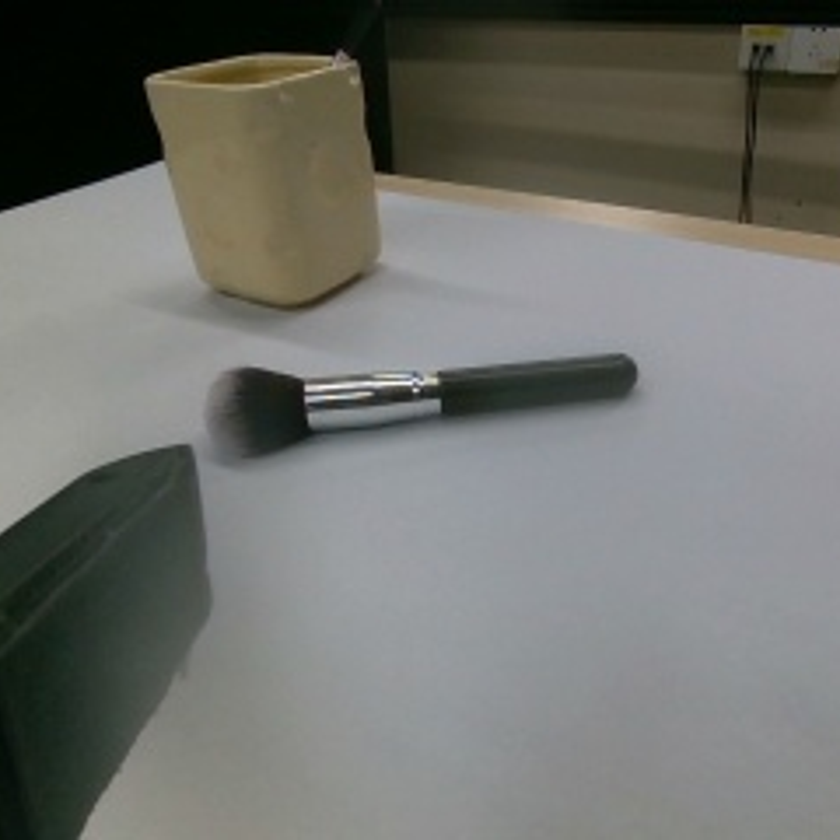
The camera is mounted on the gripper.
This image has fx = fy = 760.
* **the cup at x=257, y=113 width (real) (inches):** 3.8
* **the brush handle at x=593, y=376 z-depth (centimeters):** 29.9
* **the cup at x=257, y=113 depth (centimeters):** 33.3
